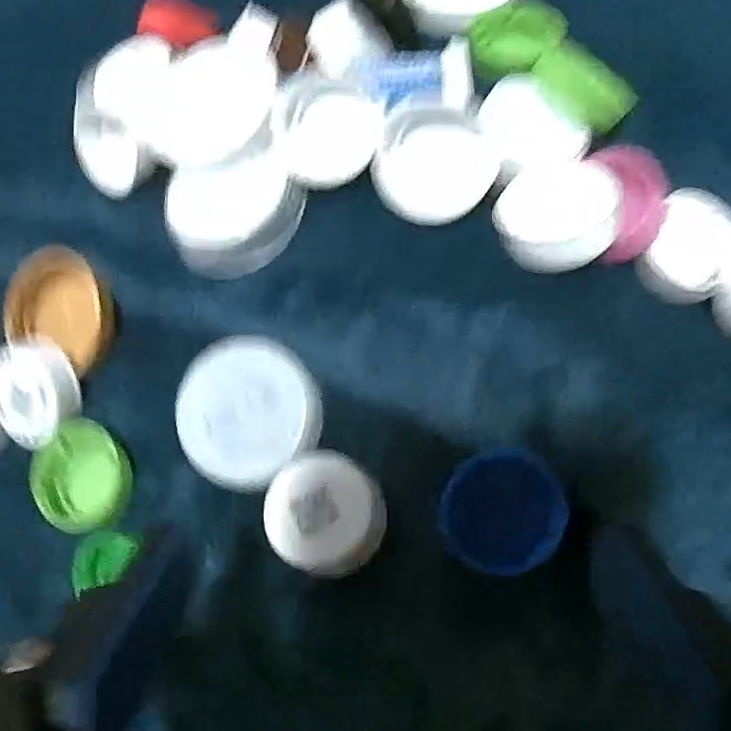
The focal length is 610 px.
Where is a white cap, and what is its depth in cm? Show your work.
Position in the image: (323, 514)
Edges: (280, 471), (368, 560)
Apparent span = sqrt((368 - 280)^2 + (560 - 471)^2) = 125 px
True span ≈ 3.1 cm
Depth = focal length * true span / apparent span = 610 * 3.1 / 125 = 15.1 cm
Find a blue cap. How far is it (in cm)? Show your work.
Position in the image: (501, 509)
Edges: (443, 490), (564, 535)
Apparent span = sqrt((564 - 443)^2 + (535 - 490)^2) = 129 px
True span ≈ 3.1 cm
Depth = focal length * true span / apparent span = 610 * 3.1 / 129 = 14.7 cm
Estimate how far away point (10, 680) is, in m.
0.06
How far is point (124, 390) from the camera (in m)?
0.17
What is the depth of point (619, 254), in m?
0.15
